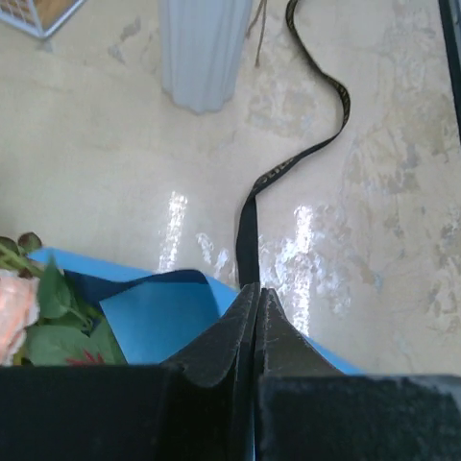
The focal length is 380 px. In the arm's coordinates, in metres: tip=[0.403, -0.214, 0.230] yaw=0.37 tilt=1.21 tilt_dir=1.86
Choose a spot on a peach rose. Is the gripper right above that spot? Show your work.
Peach rose: at (2, 309)
Spot straight below the gripper: (220, 340)
Gap right in the image ≈ -0.146 m
Gap up in the image ≈ 0.008 m
Image right, in the arm's axes = (cos(yaw), sin(yaw)) = (cos(0.37), sin(0.37)) = (0.932, 0.362)
Image up, in the arm's axes = (-sin(yaw), cos(yaw)) = (-0.362, 0.932)
Move = gap right × image right + gap up × image up = -0.146 × (0.932, 0.362) + 0.008 × (-0.362, 0.932) = (-0.139, -0.045) m
Goal = tip + move = (0.403, -0.214) + (-0.139, -0.045) = (0.264, -0.259) m
Length of the move = √((-0.139)² + (-0.045)²) = 0.146 m
Lined up (within 0.02 m)? 0.146 ≥ 0.02, so no
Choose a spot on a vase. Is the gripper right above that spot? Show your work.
Vase: at (201, 31)
Spot straight below the gripper: (220, 340)
Gap right in the image ≈ -0.038 m
Gap up in the image ≈ 0.243 m
Image right, in the arm's axes = (cos(yaw), sin(yaw)) = (cos(0.37), sin(0.37)) = (0.932, 0.362)
Image up, in the arm's axes = (-sin(yaw), cos(yaw)) = (-0.362, 0.932)
Move = gap right × image right + gap up × image up = -0.038 × (0.932, 0.362) + 0.243 × (-0.362, 0.932) = (-0.123, 0.213) m
Goal = tip + move = (0.403, -0.214) + (-0.123, 0.213) = (0.280, -0.001) m
Length of the move = √((-0.123)² + 0.213²) = 0.246 m
Lined up (within 0.02 m)? 0.246 ≥ 0.02, so no
